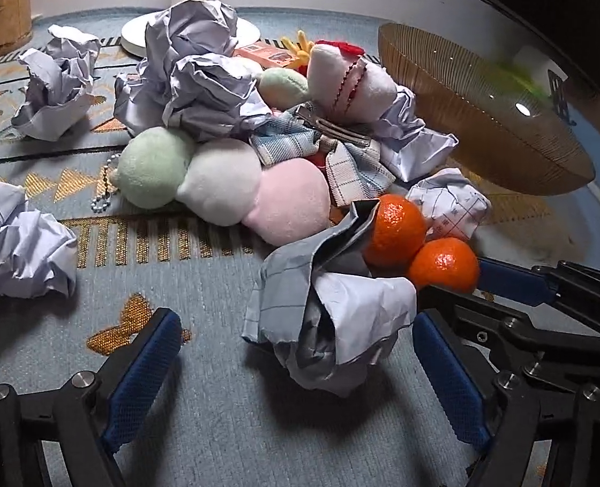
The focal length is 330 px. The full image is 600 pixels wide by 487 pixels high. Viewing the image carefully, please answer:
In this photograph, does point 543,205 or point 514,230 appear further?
point 543,205

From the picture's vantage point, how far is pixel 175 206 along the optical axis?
16.7 centimetres

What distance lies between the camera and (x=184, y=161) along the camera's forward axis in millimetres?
151

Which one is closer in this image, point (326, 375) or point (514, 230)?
point (326, 375)

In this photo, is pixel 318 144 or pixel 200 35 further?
pixel 318 144

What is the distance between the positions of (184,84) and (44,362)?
5.69 inches

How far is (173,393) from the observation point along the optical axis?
0.374 feet

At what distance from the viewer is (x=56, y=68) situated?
140mm

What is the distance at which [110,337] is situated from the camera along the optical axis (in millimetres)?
118

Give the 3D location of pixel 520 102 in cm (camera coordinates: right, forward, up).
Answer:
(29.5, 33.6, 18.2)

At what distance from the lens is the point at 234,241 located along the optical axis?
165 millimetres

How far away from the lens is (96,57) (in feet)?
0.660

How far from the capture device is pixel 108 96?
0.696ft

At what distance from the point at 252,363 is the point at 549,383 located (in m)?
0.112

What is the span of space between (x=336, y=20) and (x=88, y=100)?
0.400 meters

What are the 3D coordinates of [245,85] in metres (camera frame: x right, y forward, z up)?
(-0.027, 0.151, 0.080)

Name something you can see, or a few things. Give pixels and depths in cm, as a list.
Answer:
- crumpled paper ball (336, 315): 9.7 cm

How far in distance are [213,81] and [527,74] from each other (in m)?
0.687
